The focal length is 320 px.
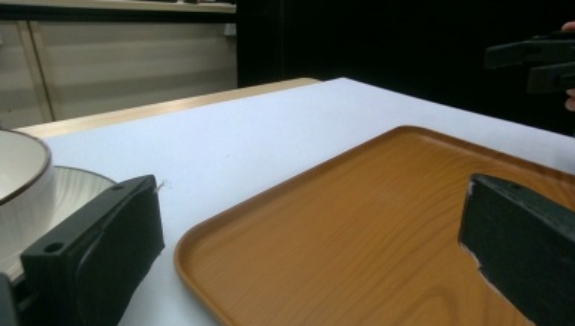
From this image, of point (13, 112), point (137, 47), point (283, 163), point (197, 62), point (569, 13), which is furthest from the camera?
point (197, 62)

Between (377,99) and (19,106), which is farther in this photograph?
(19,106)

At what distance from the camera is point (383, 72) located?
1325 mm

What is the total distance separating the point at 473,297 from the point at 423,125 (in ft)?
1.111

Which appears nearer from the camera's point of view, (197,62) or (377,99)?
(377,99)

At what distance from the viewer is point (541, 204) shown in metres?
0.072

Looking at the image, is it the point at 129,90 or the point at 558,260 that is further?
the point at 129,90

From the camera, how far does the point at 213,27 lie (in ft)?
5.465

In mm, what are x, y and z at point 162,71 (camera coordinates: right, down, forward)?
(-605, -442, 1518)

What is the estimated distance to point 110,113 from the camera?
0.449 meters

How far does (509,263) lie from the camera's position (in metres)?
0.074

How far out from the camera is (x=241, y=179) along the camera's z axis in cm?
29.8

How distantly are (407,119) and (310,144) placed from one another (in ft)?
0.680

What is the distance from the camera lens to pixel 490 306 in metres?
0.193

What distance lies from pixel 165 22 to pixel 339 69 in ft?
2.504

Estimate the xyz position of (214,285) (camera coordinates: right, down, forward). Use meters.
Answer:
(-0.042, 0.072, 0.184)

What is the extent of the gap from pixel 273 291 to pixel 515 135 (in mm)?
481

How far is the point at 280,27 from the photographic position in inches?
58.59

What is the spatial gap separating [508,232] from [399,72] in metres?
1.317

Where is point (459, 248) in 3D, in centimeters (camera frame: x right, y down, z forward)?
(12.7, 6.3, 23.6)

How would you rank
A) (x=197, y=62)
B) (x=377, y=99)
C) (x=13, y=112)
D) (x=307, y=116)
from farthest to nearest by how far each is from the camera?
(x=197, y=62)
(x=13, y=112)
(x=377, y=99)
(x=307, y=116)

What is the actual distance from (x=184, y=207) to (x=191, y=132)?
0.494ft

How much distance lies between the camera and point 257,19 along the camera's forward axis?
1.406 metres
